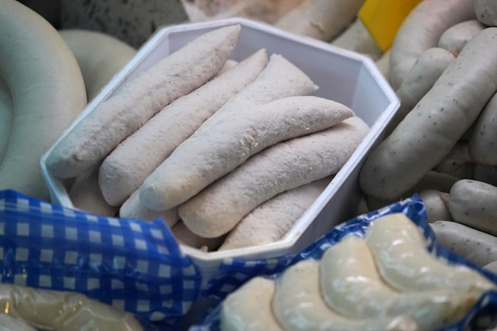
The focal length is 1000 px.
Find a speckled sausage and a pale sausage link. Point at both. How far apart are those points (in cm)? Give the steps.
Speckled sausage: pixel (235, 144), depth ≈ 59.8 cm
Pale sausage link: pixel (140, 101), depth ≈ 63.9 cm
Gap in the image plane ≈ 6.8 cm
Depth gap = 63.9 - 59.8 = 4.1 cm
Distance = √(gap in the image plane² + depth gap²) = √(6.8² + 4.1²) = 7.9 cm
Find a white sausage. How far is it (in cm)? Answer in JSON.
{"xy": [417, 259], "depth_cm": 51.4}
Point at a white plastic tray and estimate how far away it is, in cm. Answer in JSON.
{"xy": [333, 84], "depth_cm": 75.2}
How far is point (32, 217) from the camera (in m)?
0.58
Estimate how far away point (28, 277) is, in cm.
59.5
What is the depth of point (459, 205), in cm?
64.6
